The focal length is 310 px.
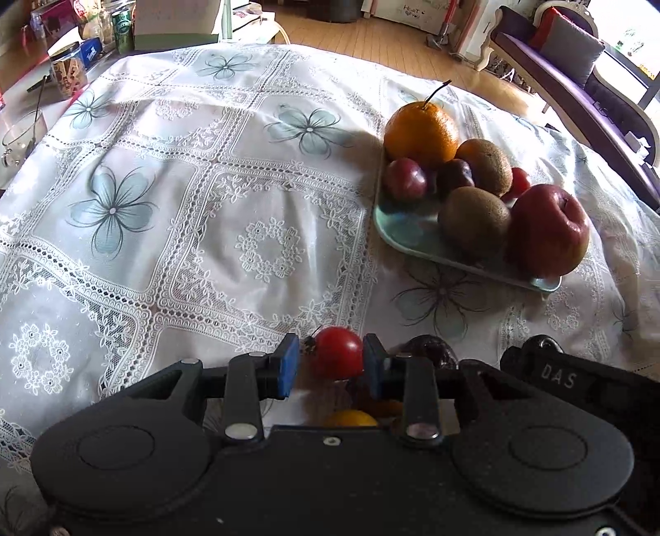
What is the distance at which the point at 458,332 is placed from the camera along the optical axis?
0.699 ft

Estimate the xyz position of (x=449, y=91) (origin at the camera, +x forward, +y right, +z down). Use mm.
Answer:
(428, 195, -297)

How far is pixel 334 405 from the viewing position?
180 millimetres

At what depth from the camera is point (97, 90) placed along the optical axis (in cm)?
24.4

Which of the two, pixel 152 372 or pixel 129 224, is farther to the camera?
pixel 129 224

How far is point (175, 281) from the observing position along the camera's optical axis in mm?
183

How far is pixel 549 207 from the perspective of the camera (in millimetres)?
188

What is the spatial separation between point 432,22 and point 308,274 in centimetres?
266.8

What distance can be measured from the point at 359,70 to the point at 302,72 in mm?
98

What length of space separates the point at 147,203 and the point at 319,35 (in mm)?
1836

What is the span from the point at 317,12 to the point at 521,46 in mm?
1343

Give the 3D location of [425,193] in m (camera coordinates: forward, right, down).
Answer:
(0.235, 0.074, -0.061)

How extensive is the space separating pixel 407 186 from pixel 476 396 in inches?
7.13

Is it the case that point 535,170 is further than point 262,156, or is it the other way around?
point 535,170

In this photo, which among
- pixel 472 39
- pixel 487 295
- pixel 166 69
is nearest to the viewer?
pixel 487 295

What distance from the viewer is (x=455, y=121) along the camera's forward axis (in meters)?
0.346

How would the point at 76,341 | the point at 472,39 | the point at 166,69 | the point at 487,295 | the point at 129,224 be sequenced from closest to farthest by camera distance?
the point at 76,341 → the point at 129,224 → the point at 487,295 → the point at 166,69 → the point at 472,39

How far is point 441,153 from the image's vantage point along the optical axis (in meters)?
0.233

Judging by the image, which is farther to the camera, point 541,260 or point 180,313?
point 541,260

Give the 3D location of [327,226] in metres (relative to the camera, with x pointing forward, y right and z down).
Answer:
(0.222, -0.005, -0.031)

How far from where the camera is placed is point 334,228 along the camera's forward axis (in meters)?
0.223

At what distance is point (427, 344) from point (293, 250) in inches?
4.38

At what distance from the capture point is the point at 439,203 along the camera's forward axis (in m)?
0.251
